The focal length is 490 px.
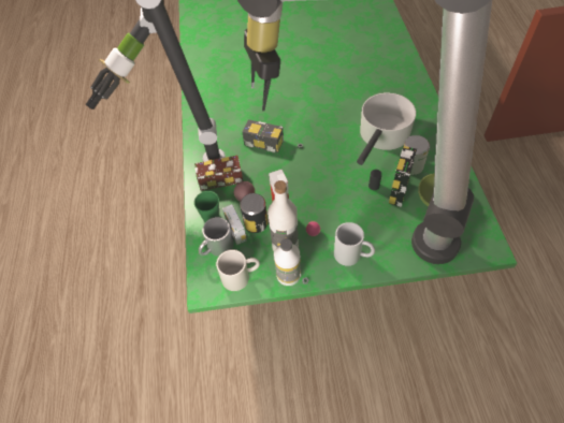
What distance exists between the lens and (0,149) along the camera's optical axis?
2573mm

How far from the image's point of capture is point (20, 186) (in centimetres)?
242.8

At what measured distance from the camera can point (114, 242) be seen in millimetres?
2222

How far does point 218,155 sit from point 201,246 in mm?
353

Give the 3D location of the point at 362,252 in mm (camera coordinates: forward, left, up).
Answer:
(1396, -224, -115)

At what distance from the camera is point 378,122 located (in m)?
1.699

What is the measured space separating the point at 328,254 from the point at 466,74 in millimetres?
676

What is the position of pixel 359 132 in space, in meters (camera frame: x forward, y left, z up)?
(1.685, -0.262, 0.269)

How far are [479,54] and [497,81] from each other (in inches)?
78.91

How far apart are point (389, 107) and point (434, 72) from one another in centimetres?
120.8

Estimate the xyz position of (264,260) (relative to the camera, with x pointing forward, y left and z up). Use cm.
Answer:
(143.1, 5.0, -14.1)

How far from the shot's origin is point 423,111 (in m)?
1.725

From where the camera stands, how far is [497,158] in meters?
2.381

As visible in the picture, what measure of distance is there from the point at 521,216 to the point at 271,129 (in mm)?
1256

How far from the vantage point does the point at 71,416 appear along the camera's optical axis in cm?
181.6

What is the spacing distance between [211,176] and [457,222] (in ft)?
2.388

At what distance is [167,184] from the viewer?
7.845 ft

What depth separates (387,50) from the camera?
75.20 inches
